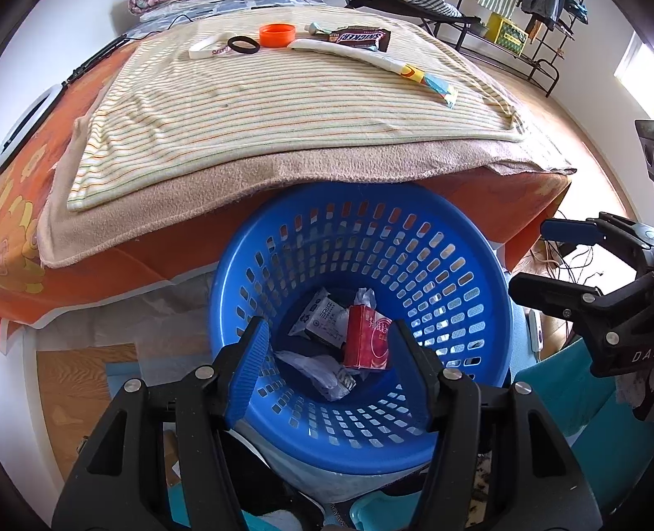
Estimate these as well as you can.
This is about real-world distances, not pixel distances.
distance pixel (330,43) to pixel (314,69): 5.8 centimetres
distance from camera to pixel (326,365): 32.0 centimetres
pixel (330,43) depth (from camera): 20.6 centimetres
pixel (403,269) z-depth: 32.9 centimetres
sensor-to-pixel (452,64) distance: 28.1 centimetres
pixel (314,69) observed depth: 19.7 centimetres
